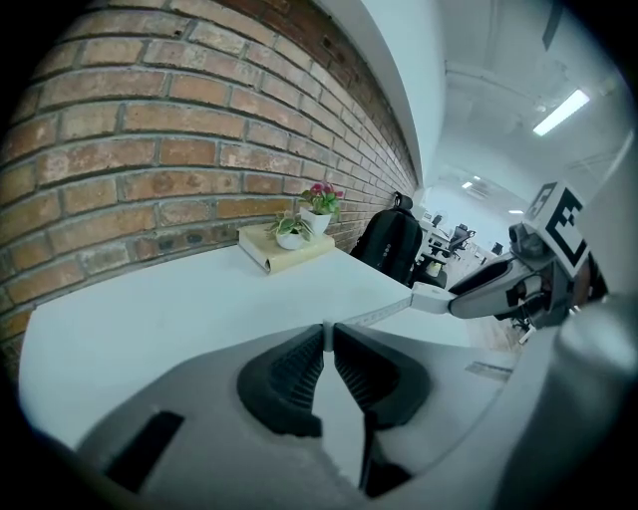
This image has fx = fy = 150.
Input: Does the camera see the spot at (364, 184) from a shorter distance than the spot at (325, 246)?
Output: No
Input: Depth ordering question: the spot at (248, 236) in front of the spot at (281, 307) relative to the camera?
Output: No
Input: Can you tell if the spot at (290, 215) is more than 38 cm away from the camera?
Output: No
Input: The spot at (223, 321) and the spot at (204, 254): which one is nearer to the camera?
Output: The spot at (223, 321)
Input: Kindly provide the distance between the spot at (364, 184) and the spot at (223, 321).
Output: 85.2 cm
Input: Based on this photo, what's the distance between the spot at (290, 215) and the spot at (248, 236)?
Output: 11.4 cm
